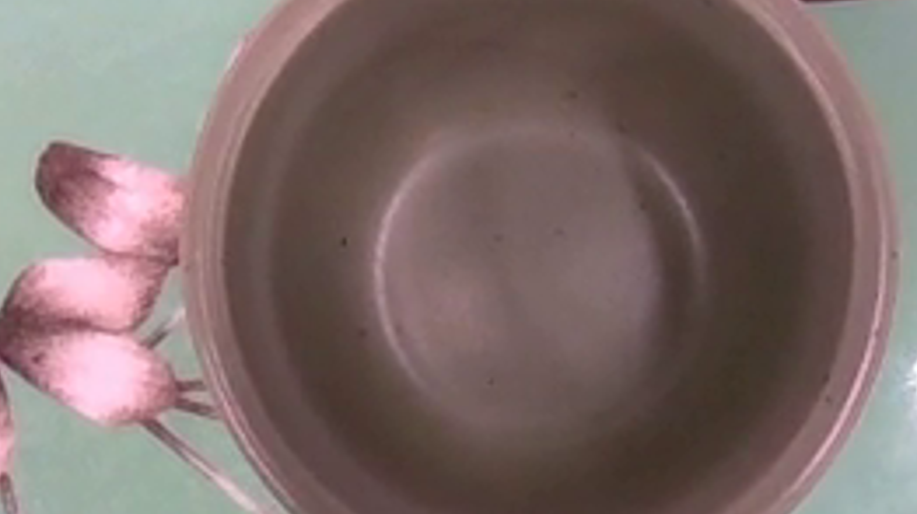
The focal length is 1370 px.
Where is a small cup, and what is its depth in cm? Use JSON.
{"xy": [533, 250], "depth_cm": 13.9}
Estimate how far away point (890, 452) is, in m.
0.181
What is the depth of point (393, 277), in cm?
13.8
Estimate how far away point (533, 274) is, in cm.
13.9
